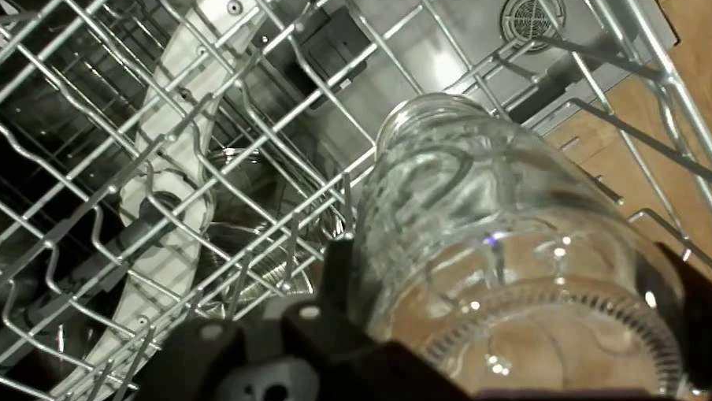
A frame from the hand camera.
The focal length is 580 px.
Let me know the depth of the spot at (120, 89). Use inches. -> Roughly 30.7 in from the viewpoint.
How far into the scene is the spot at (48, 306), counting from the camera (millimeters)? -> 371 mm or so.
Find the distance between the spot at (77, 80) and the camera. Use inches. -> 30.4 in or so.
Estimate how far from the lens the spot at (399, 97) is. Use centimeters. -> The spot at (399, 97) sits about 77.1 cm away.
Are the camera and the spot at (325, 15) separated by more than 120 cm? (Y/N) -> N
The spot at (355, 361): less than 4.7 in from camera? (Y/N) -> Y
